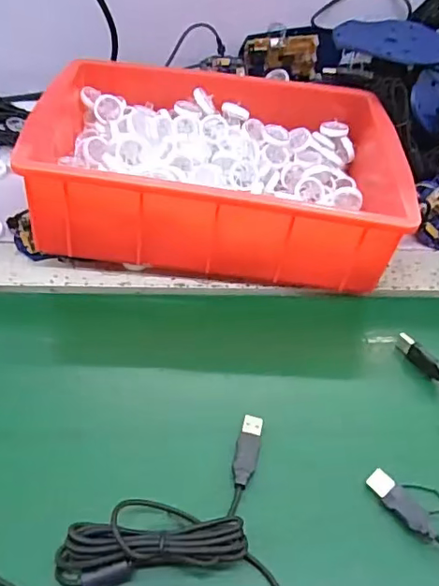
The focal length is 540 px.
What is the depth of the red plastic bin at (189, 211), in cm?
47.2
